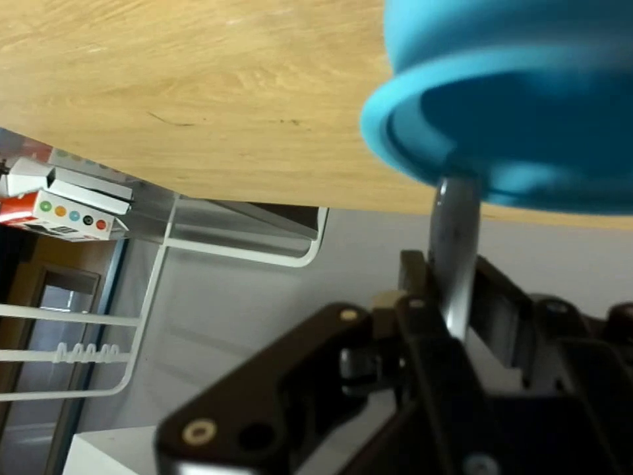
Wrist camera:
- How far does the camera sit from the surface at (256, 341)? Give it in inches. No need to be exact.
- Estimated at 46 inches.
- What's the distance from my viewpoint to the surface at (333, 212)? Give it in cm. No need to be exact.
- Its depth is about 109 centimetres.
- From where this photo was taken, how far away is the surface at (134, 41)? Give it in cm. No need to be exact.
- 27 centimetres, roughly.
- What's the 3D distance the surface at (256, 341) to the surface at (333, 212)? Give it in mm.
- 367 millimetres or so.
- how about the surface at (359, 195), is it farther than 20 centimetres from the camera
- yes
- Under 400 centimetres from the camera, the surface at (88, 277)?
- yes
